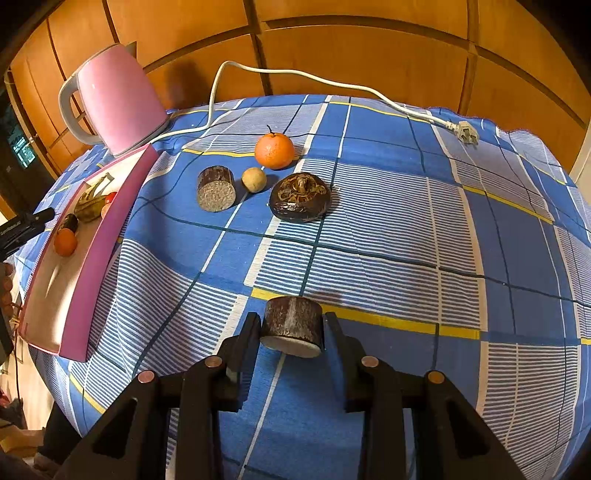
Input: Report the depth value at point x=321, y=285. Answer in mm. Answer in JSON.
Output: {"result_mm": 146}
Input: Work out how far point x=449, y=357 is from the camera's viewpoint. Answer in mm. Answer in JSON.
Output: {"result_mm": 105}
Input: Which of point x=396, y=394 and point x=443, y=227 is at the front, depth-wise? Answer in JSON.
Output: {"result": "point x=396, y=394"}
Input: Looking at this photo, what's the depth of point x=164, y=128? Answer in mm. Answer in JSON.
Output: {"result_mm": 345}
